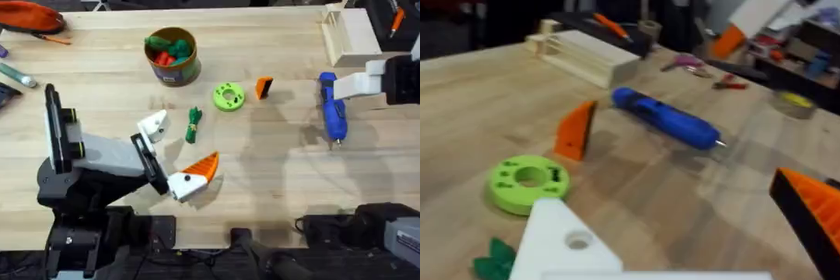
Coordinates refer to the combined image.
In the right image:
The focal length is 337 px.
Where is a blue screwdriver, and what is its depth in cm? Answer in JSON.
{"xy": [665, 119], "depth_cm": 56.0}
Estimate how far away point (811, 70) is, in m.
1.73
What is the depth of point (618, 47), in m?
0.77
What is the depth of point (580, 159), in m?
0.46
